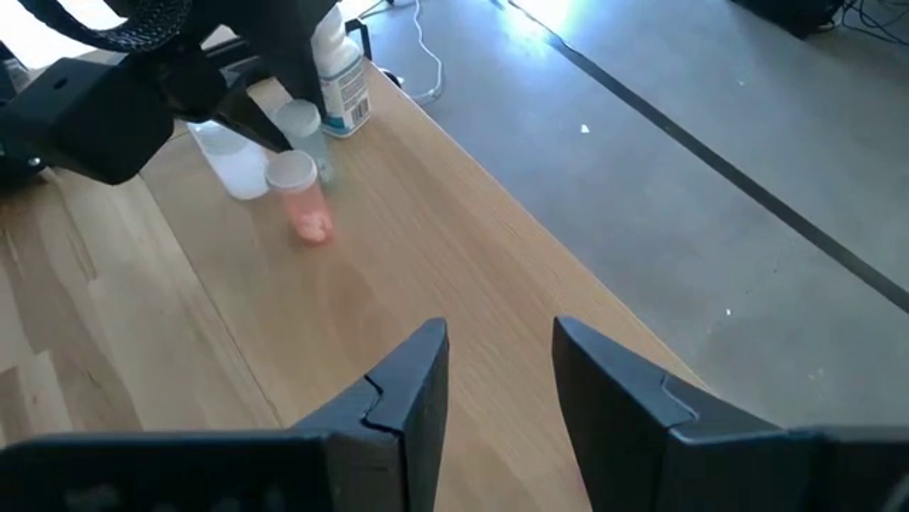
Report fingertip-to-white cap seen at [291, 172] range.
18.5 cm
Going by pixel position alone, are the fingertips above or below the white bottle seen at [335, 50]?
below
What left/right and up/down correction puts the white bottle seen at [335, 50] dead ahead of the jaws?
9.4 cm to the left / 7.6 cm up
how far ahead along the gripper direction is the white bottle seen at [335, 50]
22.6 cm
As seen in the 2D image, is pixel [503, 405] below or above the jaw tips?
below
